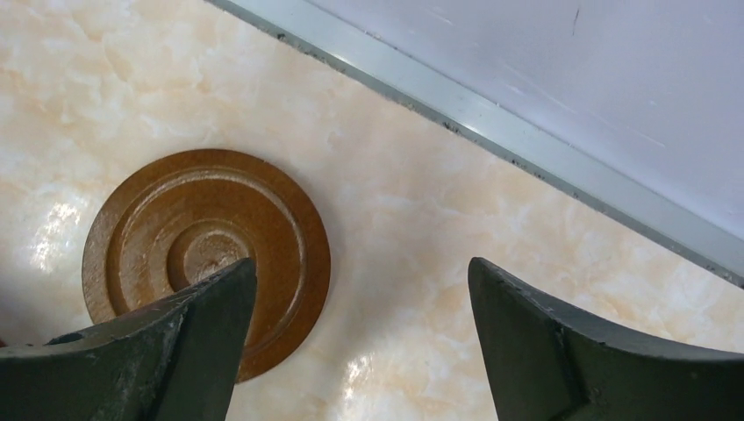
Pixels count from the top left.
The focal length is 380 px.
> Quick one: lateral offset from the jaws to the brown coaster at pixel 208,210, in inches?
About 2.9 inches left.
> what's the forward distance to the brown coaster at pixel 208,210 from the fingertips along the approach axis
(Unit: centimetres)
Something like 3.6 centimetres.
